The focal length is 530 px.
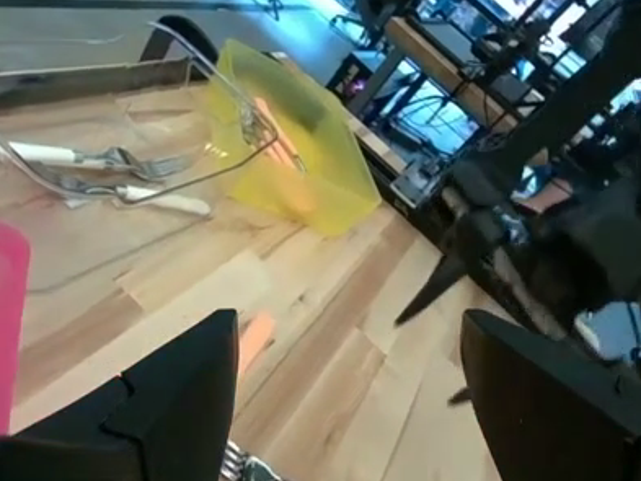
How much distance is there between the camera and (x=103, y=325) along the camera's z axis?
362mm

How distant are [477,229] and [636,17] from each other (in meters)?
0.369

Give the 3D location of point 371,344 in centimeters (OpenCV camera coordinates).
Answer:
(5.0, 10.4, 53.2)

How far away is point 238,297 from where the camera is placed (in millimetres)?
464

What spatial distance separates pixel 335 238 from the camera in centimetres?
63.1

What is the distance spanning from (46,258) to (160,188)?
14.6 cm

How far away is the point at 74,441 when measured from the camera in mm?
57

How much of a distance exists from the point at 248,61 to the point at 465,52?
5.831 feet

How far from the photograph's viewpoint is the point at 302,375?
0.446m

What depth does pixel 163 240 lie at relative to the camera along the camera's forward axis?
0.456m

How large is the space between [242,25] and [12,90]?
3.214 metres

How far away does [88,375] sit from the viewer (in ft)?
1.085

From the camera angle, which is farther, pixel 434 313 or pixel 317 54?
pixel 317 54

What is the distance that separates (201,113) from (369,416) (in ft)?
1.319

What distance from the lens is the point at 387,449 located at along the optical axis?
447 millimetres

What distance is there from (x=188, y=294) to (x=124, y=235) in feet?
0.236

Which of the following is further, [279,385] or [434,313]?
[434,313]

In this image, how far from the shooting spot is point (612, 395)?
7.0 cm

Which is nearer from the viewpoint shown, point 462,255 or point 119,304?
point 462,255

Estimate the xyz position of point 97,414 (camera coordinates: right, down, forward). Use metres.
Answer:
(-0.027, 0.021, 0.063)

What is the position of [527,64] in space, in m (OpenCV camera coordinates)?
(0.813, -0.694, 2.102)

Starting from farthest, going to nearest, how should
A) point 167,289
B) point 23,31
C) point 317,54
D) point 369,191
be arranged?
point 317,54, point 23,31, point 369,191, point 167,289

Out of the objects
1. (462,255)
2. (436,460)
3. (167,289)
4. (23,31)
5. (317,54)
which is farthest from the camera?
(317,54)
